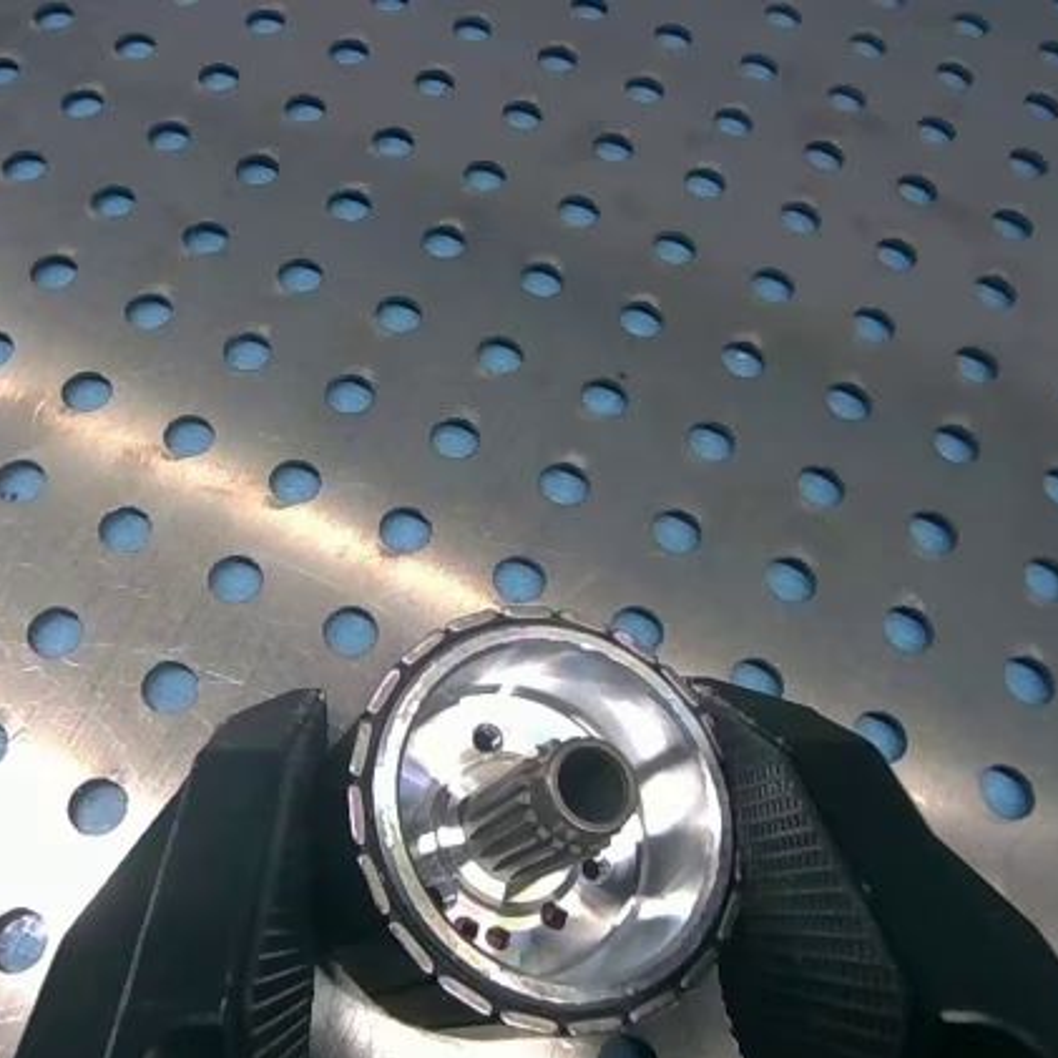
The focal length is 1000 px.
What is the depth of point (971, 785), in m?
0.120
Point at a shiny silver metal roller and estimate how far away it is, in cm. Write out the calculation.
Location: (546, 853)
Edge pixels: (532, 1028), (552, 618)
Size in the image = √((552 - 532)² + (1028 - 618)²) = 410 px
Physical size ≈ 3.7 cm
Depth = focal length · physical size / size in the image = 1000 · 3.7 / 410 = 9.0 cm
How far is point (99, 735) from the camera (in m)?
0.114
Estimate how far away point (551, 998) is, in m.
0.085
